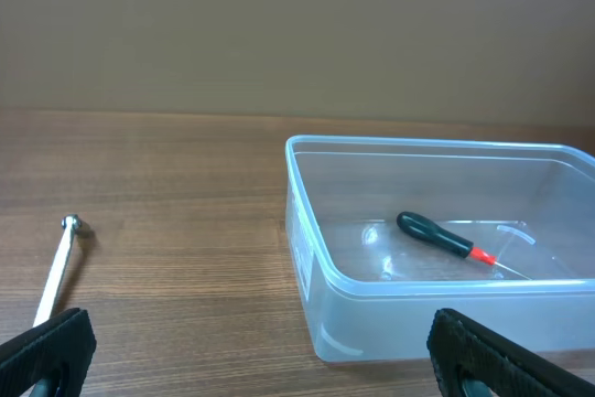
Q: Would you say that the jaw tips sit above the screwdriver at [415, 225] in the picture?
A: No
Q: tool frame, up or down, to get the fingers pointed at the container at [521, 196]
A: Down
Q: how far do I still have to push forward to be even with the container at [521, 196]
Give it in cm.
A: 28.4 centimetres
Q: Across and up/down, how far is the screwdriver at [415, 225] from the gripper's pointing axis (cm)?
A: Right 15.8 centimetres, then down 11.6 centimetres
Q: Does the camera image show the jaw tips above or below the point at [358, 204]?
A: Below
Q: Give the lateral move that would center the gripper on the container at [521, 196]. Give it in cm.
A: Right 28.5 centimetres
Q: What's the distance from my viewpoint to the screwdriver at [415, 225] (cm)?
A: 37.2 centimetres
